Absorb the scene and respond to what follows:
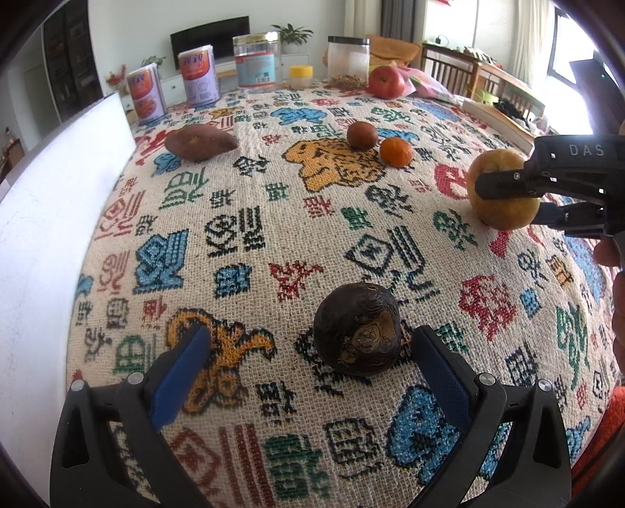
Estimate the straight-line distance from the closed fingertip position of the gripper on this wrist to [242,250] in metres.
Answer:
0.058

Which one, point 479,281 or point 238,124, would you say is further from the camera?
point 238,124

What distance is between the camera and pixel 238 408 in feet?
0.294

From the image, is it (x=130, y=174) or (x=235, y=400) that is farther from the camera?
(x=130, y=174)

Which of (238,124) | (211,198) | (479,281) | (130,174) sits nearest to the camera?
(479,281)

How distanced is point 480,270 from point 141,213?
26.7cm

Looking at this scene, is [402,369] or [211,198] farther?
[211,198]

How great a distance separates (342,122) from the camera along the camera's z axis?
26.4 cm

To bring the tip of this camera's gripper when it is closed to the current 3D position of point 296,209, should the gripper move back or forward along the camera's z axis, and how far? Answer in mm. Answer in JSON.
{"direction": "forward", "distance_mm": 34}

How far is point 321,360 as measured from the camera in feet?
0.342

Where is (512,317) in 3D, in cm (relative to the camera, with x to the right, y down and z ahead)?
(13.1, 3.8, 11.0)

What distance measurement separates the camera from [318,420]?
0.285 feet

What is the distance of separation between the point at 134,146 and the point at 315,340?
1.175 ft

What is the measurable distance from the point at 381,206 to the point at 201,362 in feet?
0.497

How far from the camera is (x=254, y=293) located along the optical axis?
0.124 m

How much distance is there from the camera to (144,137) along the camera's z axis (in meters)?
0.286

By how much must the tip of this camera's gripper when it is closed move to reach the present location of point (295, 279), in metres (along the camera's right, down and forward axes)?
(-0.007, -0.024, 0.001)

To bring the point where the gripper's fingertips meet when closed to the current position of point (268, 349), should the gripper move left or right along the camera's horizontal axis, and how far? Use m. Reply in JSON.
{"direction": "left", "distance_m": 0.019}

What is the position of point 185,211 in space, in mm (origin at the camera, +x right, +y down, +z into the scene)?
(-96, -37, 168)

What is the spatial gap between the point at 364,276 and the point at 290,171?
0.114 meters

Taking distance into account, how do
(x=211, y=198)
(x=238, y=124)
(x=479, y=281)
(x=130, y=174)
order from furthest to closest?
1. (x=238, y=124)
2. (x=130, y=174)
3. (x=211, y=198)
4. (x=479, y=281)

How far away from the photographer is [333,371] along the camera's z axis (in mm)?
101

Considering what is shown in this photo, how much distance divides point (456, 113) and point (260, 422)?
0.547 metres

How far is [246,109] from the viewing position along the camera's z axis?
1.008 feet

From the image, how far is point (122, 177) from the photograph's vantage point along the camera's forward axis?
0.700 ft

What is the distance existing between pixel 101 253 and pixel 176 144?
0.414 feet

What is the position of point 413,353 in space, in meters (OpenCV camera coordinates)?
(0.050, 0.046, 0.101)
